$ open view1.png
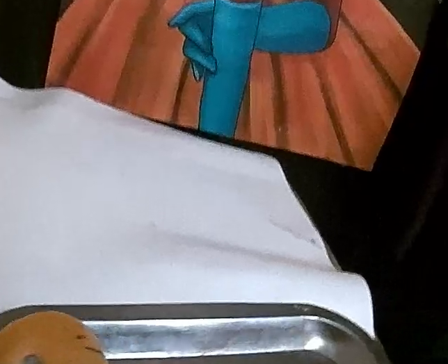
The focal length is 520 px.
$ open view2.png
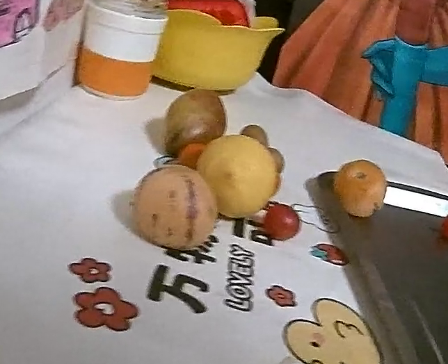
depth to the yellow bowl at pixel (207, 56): 58.8 centimetres
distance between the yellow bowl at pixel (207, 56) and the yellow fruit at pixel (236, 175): 29.5 centimetres
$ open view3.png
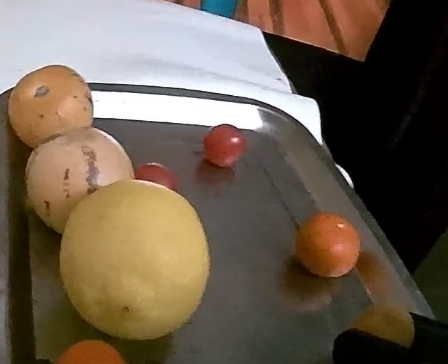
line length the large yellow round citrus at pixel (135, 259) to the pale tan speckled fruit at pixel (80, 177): 6.0 centimetres
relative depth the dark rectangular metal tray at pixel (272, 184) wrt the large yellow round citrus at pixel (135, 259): 15.3 centimetres
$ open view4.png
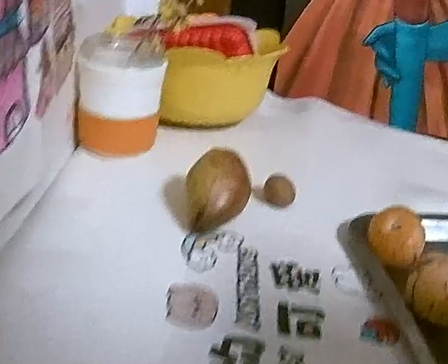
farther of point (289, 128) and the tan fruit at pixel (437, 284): point (289, 128)
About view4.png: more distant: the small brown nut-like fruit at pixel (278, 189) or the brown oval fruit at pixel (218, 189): the small brown nut-like fruit
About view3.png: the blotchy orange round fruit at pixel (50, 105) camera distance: 25.1 centimetres
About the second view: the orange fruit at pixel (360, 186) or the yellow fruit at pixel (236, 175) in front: the yellow fruit
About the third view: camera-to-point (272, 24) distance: 93.1 centimetres
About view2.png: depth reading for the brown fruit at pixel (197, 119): 42.5 centimetres
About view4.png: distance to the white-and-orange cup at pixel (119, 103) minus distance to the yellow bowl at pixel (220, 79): -7.2 centimetres
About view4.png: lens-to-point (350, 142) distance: 63.7 centimetres
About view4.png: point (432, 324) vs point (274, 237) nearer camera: point (432, 324)
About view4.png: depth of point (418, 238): 38.1 centimetres
